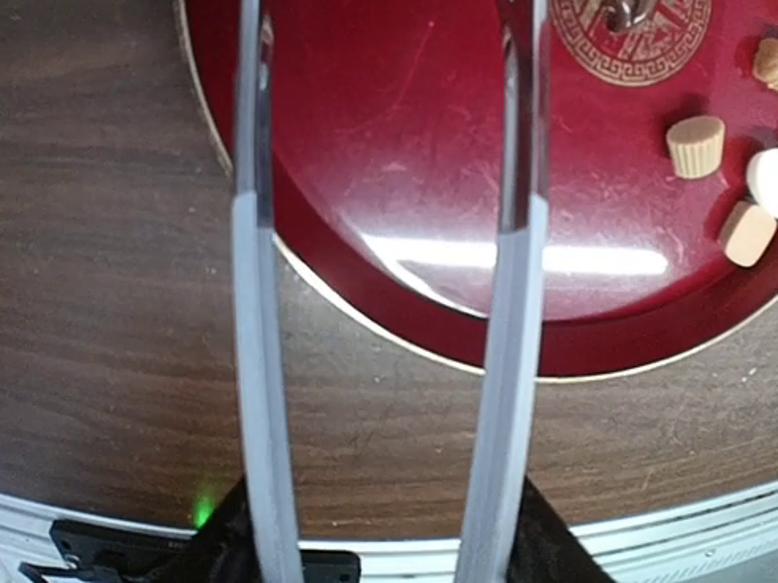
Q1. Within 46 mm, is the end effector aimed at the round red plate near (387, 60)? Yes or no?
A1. no

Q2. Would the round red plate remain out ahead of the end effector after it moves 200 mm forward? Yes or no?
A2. no

